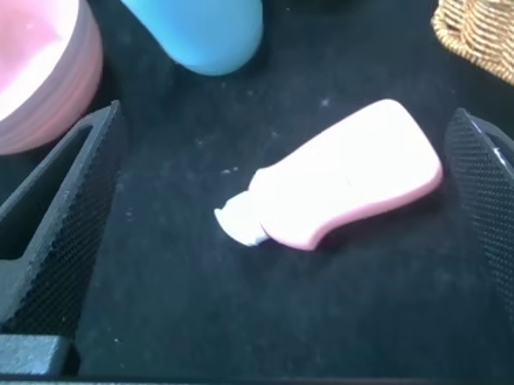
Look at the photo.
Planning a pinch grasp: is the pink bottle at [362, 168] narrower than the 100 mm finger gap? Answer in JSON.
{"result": true}
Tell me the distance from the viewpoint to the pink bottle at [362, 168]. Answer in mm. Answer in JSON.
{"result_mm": 222}
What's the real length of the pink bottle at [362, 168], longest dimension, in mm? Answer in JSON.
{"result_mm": 112}
